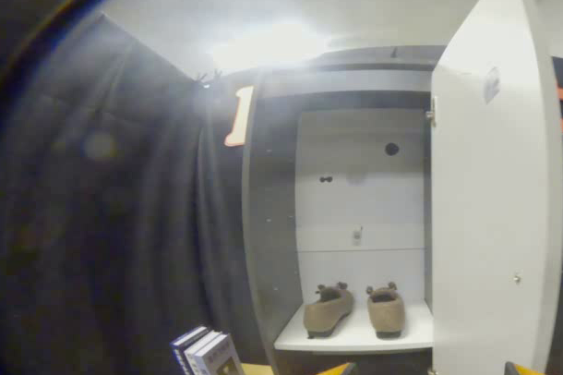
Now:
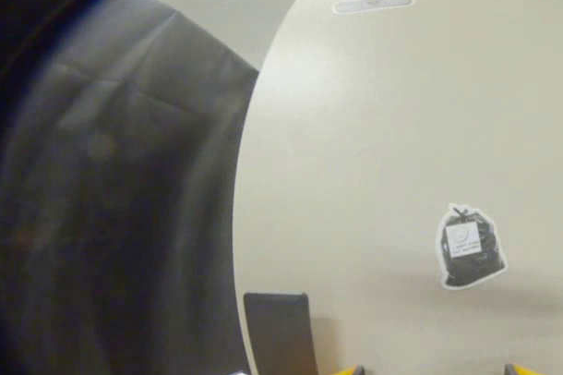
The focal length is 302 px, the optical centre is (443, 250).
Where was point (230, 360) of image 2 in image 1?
[194, 320]
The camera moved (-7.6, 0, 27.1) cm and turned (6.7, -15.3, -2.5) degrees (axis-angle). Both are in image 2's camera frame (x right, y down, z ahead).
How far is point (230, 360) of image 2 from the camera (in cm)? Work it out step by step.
Same point in image 1: (194, 320)
Lens distortion: too large to triangulate
Depth ~ 66.8 cm
